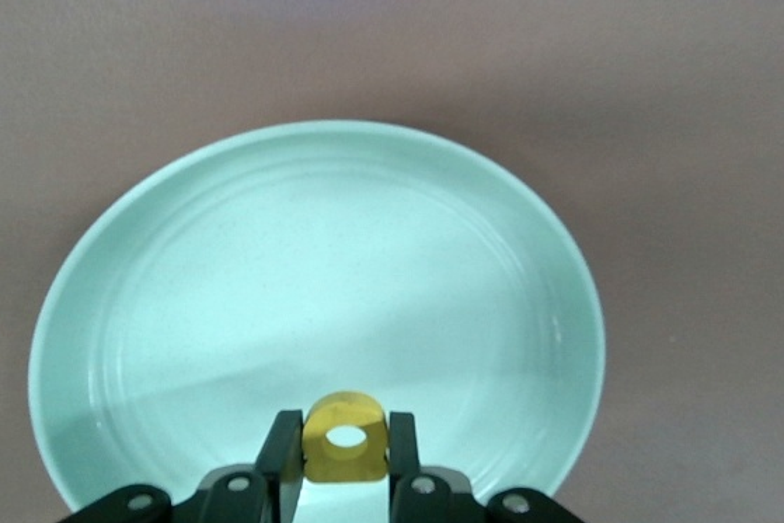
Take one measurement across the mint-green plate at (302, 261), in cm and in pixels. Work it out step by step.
Real size ≈ 18.2 cm
Edges: (39, 318), (598, 305)
Size in the image = √((598 − 39)² + (318 − 305)²) = 559 px
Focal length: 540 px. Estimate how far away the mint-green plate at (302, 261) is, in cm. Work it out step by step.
Depth = focal length × real size ÷ size in the image = 540 × 18.2 ÷ 559 = 17.6 cm
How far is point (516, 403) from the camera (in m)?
0.220
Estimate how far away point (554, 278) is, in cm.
19.4
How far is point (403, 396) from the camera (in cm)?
21.8
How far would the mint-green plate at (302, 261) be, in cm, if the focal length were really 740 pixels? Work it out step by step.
Depth = focal length × real size ÷ size in the image = 740 × 18.2 ÷ 559 = 24.1 cm
